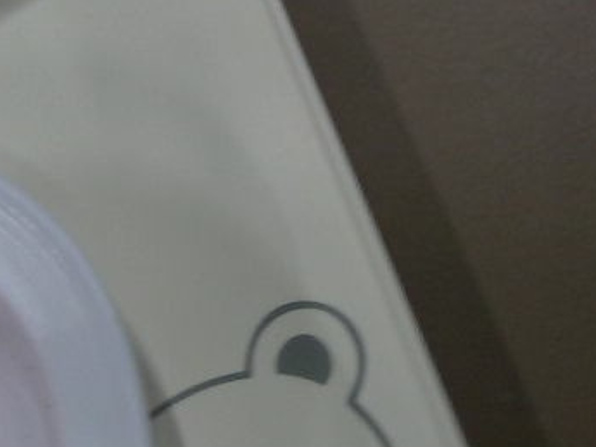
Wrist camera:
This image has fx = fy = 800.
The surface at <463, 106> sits 231 mm from the camera.
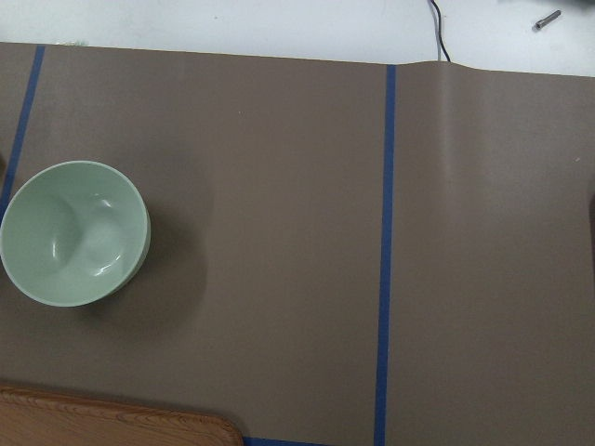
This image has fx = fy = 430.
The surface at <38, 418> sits 396 mm from the camera.
